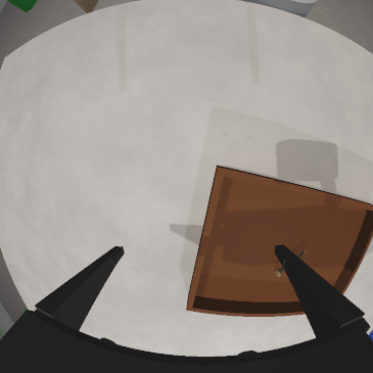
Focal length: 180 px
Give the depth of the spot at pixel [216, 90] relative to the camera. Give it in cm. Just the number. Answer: 13.5
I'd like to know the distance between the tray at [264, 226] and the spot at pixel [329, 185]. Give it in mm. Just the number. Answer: 79
